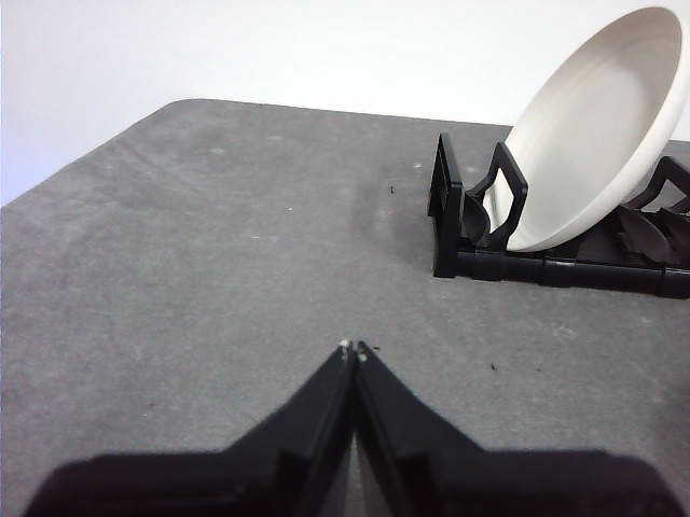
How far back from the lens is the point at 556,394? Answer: It's roughly 286 millimetres from the lens.
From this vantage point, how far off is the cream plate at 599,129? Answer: Roughly 387 millimetres from the viewpoint.
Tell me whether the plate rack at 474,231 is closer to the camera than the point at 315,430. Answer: no
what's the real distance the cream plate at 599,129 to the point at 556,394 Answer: Roughly 220 millimetres in a straight line.
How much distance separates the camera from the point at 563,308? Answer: Its depth is about 356 millimetres.
